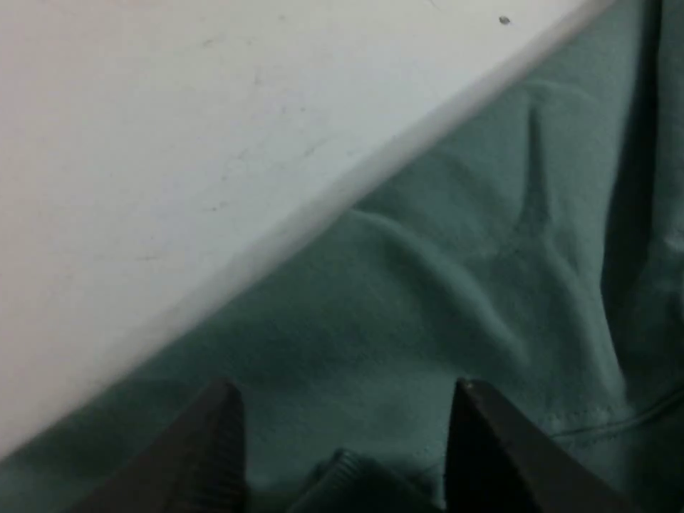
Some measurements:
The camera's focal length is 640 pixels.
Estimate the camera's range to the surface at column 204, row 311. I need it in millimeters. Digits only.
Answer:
152
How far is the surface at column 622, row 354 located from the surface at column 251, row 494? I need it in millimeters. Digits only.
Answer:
94
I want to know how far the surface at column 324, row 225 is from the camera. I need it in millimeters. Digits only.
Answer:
166
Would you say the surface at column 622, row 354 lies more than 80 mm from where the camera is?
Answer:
Yes
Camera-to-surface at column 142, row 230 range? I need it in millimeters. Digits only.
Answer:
156
